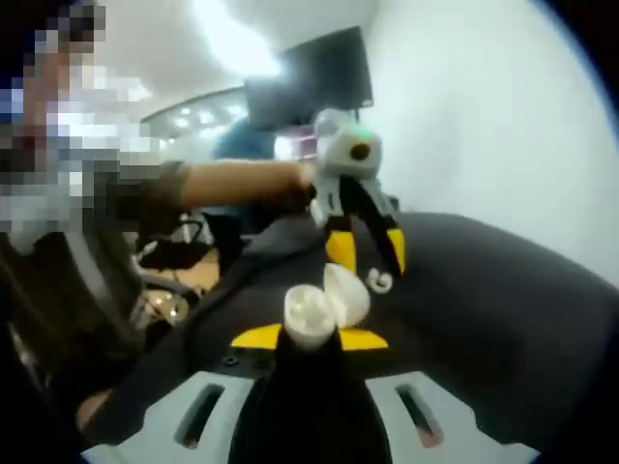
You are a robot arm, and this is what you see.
less depth (the earphone at pixel (x=379, y=281) vs the opened white charging case at pixel (x=324, y=304)) ... opened white charging case
distance camera to the surface at (x=248, y=307) (centimeters) ... 17
closest between the surface at (x=221, y=90) and the surface at (x=411, y=162) ... surface at (x=411, y=162)
the surface at (x=373, y=200) z distance from camera (centimeters) ... 24
less depth (the surface at (x=387, y=142) vs the surface at (x=452, y=137)) ... surface at (x=452, y=137)
range to the surface at (x=254, y=75) (centimeters) ... 79
d(the opened white charging case at pixel (x=324, y=304), the surface at (x=387, y=142)) (centimeters) ... 160
